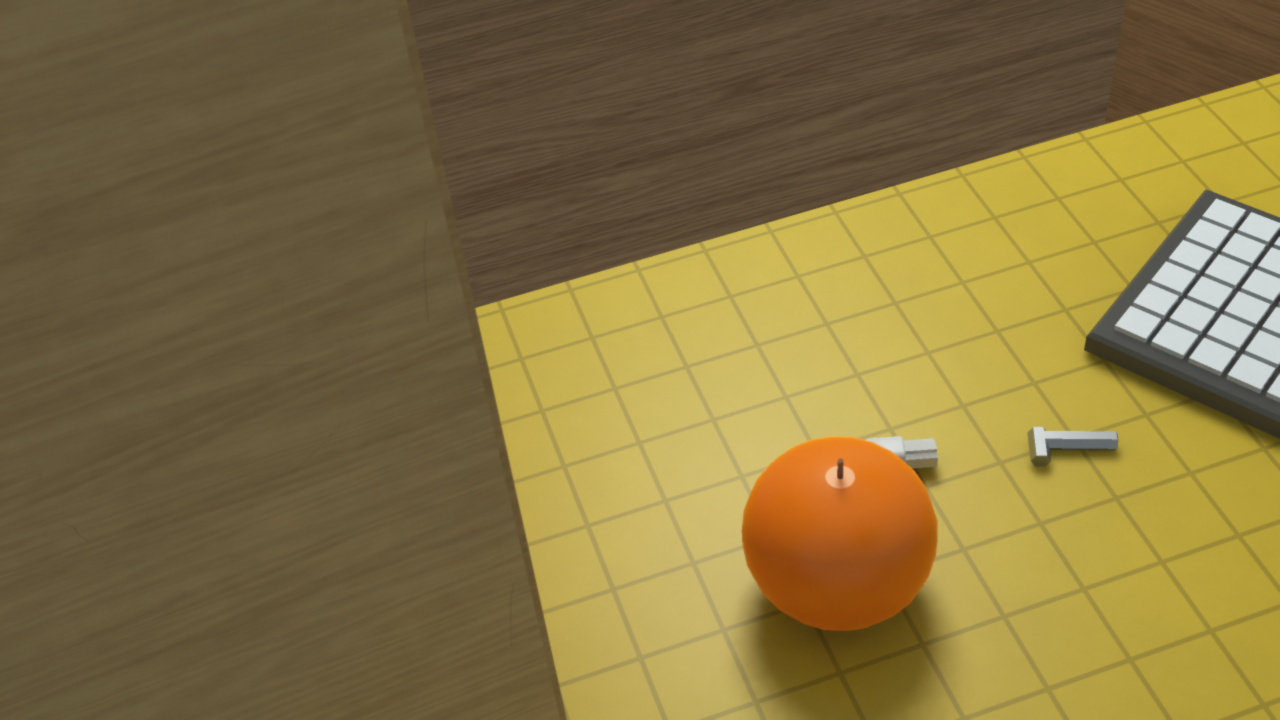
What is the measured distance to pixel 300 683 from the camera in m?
0.517

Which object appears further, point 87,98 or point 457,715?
point 457,715

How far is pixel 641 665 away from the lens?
2.179 feet

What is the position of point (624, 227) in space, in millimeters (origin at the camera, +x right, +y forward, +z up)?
(-21, 2150, 183)

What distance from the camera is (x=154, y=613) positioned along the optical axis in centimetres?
46.6

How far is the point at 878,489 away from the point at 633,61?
1.860 metres

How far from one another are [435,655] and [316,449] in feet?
0.393

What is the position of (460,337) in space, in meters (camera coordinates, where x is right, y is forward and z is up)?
(-0.051, 0.441, 0.006)

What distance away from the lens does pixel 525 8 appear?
2.532m

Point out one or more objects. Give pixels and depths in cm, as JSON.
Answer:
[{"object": "hex key", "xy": [1067, 442], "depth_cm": 72.0}]

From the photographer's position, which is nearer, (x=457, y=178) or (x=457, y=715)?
(x=457, y=715)

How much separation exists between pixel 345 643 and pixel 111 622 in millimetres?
80

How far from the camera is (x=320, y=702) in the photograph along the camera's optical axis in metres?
0.529

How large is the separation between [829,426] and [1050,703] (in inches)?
6.80

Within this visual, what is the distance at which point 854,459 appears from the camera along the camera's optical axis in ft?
2.088

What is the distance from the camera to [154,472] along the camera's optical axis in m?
0.428

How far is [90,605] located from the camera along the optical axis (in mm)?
453

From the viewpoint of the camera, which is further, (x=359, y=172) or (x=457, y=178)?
(x=457, y=178)
